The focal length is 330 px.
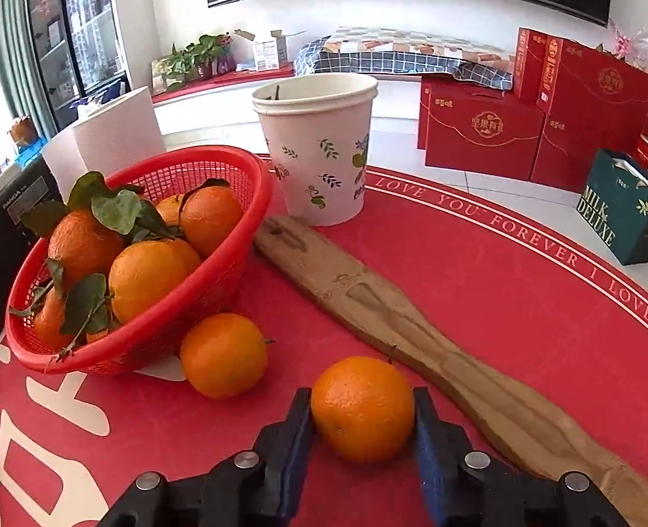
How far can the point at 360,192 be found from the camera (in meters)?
0.200

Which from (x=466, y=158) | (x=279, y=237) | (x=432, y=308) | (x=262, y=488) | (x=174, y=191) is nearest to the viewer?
(x=262, y=488)

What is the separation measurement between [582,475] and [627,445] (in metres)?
0.077

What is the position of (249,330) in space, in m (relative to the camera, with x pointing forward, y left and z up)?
(0.120, 0.028, -0.024)

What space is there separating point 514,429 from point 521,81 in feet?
4.099

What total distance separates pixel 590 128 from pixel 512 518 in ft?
3.979

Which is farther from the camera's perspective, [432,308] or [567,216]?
[567,216]

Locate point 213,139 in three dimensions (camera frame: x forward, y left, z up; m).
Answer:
(1.444, 0.524, 0.593)

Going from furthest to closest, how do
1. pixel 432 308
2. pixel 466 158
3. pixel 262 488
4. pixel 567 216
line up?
1. pixel 466 158
2. pixel 567 216
3. pixel 432 308
4. pixel 262 488

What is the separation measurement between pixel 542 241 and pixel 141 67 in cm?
202.9

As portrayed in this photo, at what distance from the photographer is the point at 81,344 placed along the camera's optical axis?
0.100 meters

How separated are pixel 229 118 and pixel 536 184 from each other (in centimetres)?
132.8

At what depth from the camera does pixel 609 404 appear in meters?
0.098

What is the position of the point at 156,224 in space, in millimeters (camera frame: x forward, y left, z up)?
(132, 72, 19)

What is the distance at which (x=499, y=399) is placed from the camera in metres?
0.104

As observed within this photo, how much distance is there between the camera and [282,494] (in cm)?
6.4

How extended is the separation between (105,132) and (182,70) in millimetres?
1594

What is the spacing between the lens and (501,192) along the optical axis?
0.982 m

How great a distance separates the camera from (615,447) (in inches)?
3.28

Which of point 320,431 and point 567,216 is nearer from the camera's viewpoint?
point 320,431

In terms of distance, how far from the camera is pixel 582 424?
3.75 inches

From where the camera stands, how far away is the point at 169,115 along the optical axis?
1482 mm
